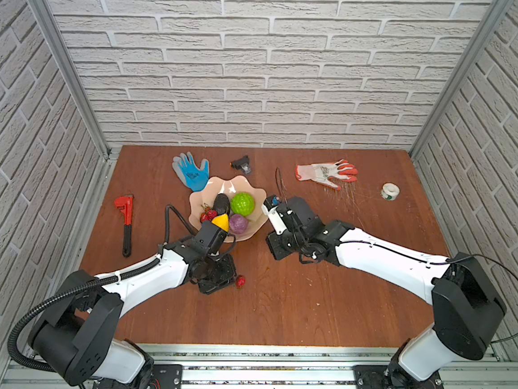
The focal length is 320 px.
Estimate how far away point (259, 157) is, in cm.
123.4
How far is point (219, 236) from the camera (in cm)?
73.2
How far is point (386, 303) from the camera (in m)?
0.886
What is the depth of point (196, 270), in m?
0.647
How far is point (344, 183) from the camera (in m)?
1.158
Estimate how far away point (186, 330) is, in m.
0.831
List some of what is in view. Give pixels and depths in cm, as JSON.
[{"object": "green bumpy fake fruit", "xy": [243, 204], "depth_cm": 99.4}, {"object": "white tape roll", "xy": [390, 191], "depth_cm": 110.5}, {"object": "white red work glove", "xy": [327, 173], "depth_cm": 117.7}, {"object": "black small relay part", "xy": [243, 163], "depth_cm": 118.7}, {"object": "blue work glove", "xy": [195, 178], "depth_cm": 114.4}]
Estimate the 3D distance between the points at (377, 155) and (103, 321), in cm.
112.5
